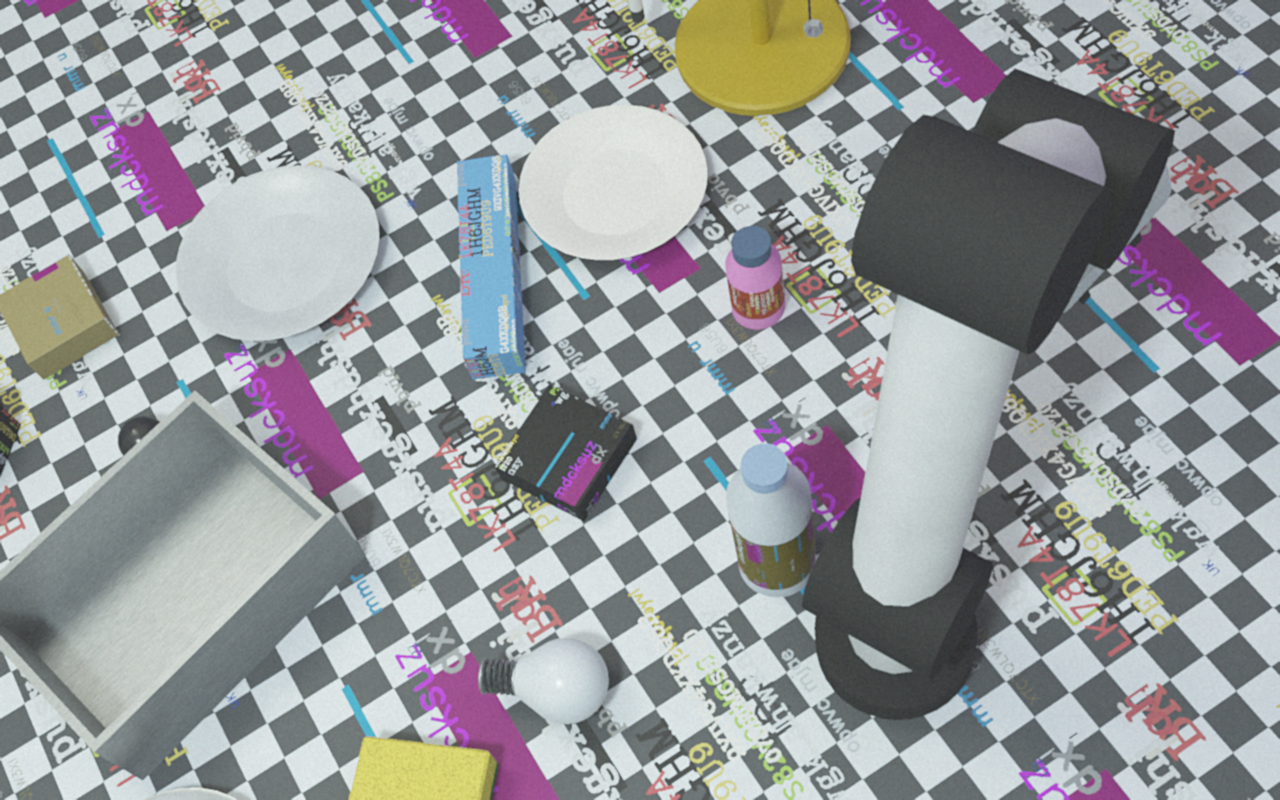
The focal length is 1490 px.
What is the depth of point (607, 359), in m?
1.201
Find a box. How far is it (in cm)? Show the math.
Position in the image: (566, 452)
Opposite edges: (536, 497), (595, 406)
Size in the image = √((595 − 536)² + (497 − 406)²) = 108 px
Physical size ≈ 8.4 cm
Depth = focal length × physical size ÷ size in the image = 1490 × 8.4 ÷ 108 = 115.9 cm
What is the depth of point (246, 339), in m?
1.231
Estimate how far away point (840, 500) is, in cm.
111.6
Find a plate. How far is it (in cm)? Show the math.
Position in the image: (277, 253)
Opposite edges: (183, 300), (371, 206)
Size in the image = √((371 − 183)² + (300 − 206)²) = 210 px
Physical size ≈ 17.7 cm
Depth = focal length × physical size ÷ size in the image = 1490 × 17.7 ÷ 210 = 125.6 cm
